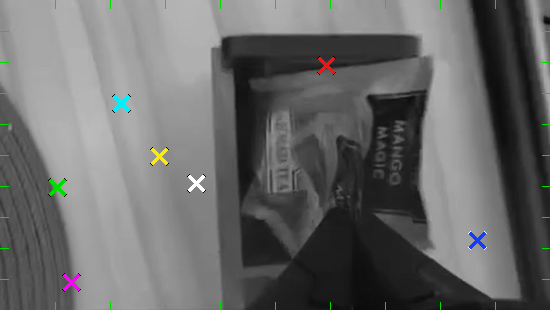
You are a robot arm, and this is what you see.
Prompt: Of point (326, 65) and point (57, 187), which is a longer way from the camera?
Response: Point (57, 187).

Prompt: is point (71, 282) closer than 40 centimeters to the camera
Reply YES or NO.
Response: YES.

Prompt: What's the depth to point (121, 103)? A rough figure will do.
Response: 19 centimeters.

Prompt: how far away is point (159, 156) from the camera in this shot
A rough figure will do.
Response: 19 centimeters.

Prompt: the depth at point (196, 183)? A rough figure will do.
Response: 20 centimeters.

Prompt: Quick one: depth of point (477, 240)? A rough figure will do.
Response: 21 centimeters.

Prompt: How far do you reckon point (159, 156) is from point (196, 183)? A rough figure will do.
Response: 2 centimeters.

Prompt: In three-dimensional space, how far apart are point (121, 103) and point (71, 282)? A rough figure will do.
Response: 8 centimeters.

